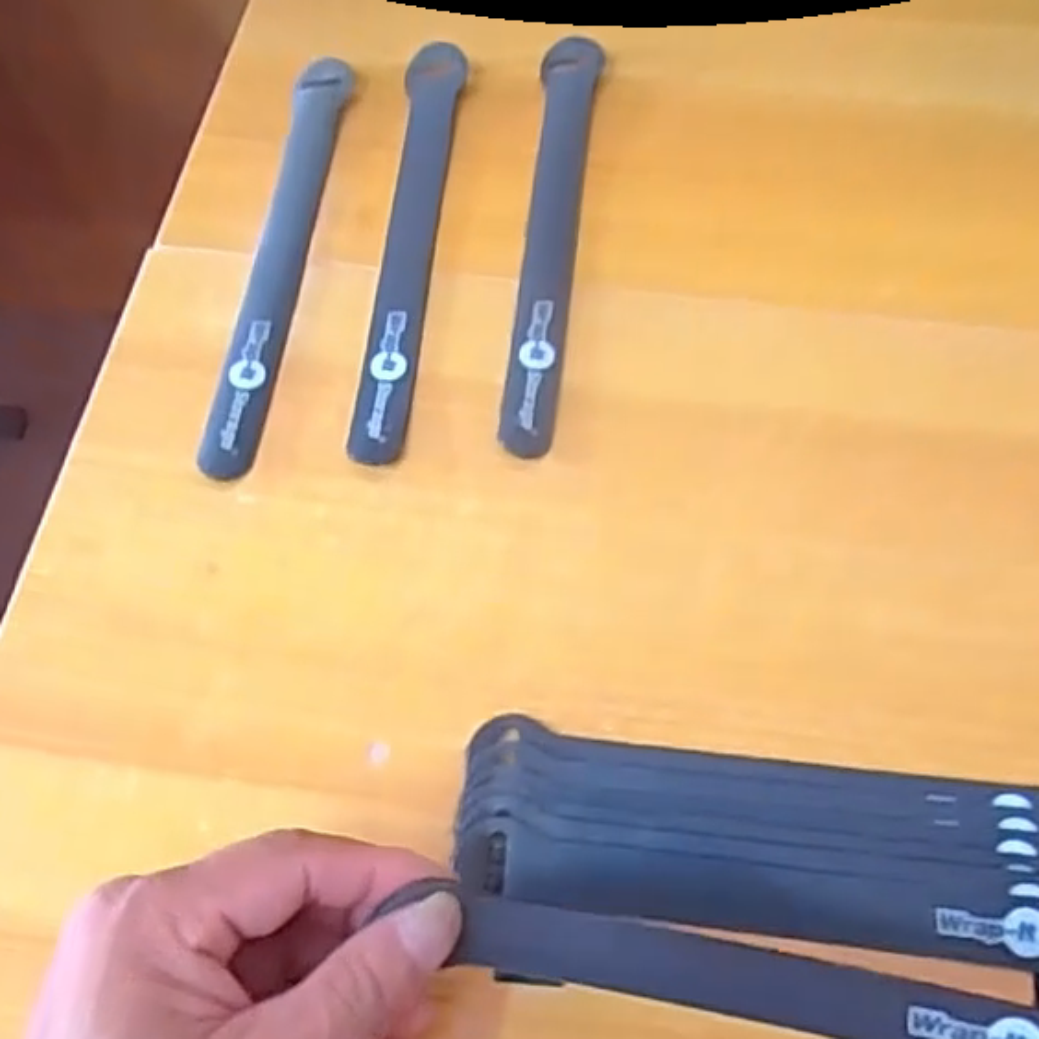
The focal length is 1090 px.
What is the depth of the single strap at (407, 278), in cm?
42.2
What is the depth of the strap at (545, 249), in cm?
42.1
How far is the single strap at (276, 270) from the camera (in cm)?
42.4
